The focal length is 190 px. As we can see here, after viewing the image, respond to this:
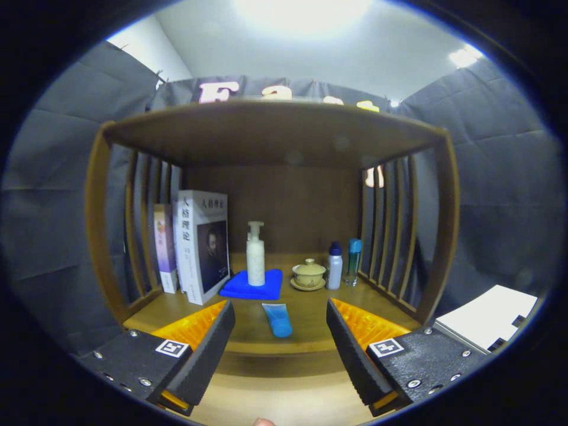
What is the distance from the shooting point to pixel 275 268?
541 mm

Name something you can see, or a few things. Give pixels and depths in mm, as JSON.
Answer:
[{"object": "dark blue cap", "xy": [335, 248], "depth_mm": 433}, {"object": "beige lidded ceramic cup", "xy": [308, 273], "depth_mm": 415}, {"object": "wooden cabinet", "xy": [275, 136], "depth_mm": 302}, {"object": "folded blue cloth", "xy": [250, 291], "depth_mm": 394}, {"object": "wooden countertop", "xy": [304, 313], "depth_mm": 327}, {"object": "white pump bottle", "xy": [255, 254], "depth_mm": 432}]

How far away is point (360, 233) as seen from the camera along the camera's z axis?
0.54 meters

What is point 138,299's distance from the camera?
0.27 metres

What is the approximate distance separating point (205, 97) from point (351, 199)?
113.7cm

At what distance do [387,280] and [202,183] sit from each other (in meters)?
0.56

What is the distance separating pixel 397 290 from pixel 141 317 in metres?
0.52

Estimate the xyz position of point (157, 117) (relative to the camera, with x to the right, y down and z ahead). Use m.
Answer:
(-0.169, -0.152, 0.189)

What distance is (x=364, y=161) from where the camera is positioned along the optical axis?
426 millimetres

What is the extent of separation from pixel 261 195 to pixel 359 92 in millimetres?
1361

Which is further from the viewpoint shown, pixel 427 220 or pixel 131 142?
pixel 427 220

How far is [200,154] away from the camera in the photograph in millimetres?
389

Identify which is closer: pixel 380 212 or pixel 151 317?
pixel 151 317

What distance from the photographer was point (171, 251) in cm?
37.0

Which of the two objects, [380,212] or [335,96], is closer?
[380,212]

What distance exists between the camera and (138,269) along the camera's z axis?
28.6cm

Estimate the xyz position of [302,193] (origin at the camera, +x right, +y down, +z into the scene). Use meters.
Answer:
(0.051, -0.064, 0.544)

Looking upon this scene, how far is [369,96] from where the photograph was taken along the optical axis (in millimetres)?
1154
